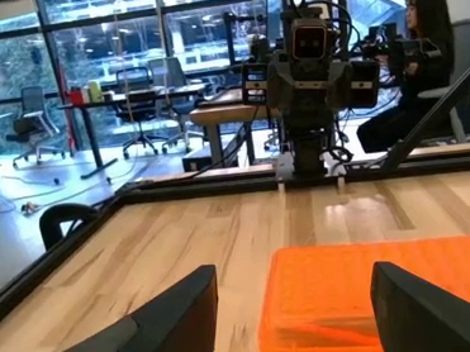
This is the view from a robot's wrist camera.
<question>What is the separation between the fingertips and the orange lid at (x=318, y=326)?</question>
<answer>19.0 cm</answer>
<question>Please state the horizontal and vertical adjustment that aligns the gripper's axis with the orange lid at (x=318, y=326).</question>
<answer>right 2.9 cm, down 11.8 cm</answer>
